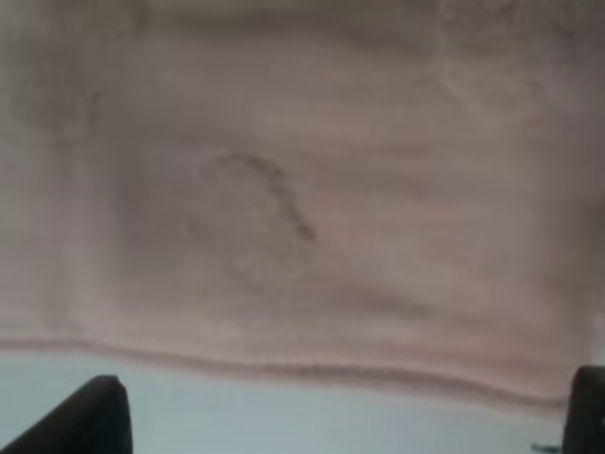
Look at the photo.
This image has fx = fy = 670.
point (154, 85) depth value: 146 millimeters
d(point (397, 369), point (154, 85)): 88 millimeters
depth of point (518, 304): 158 millimeters
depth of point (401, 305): 159 millimeters
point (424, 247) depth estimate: 154 millimeters
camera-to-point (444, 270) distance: 156 millimeters
